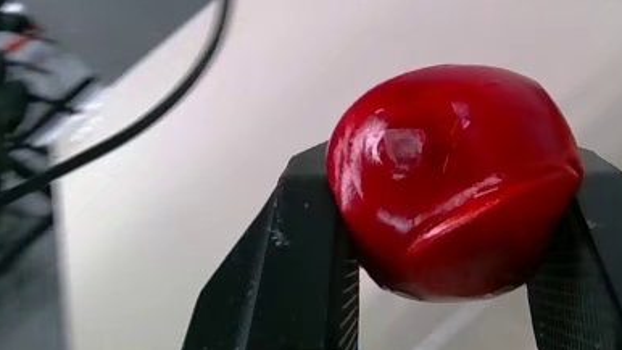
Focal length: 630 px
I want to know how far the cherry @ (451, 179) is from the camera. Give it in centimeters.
around 6.7 centimeters
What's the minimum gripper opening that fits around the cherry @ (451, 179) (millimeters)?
around 28 millimeters
